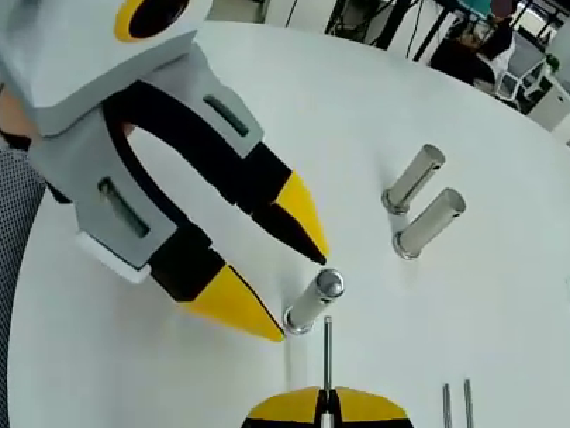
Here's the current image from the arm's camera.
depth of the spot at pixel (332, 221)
21.9 centimeters
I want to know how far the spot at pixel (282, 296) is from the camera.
17.8 centimeters
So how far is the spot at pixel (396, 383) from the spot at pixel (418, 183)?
14.4 centimeters
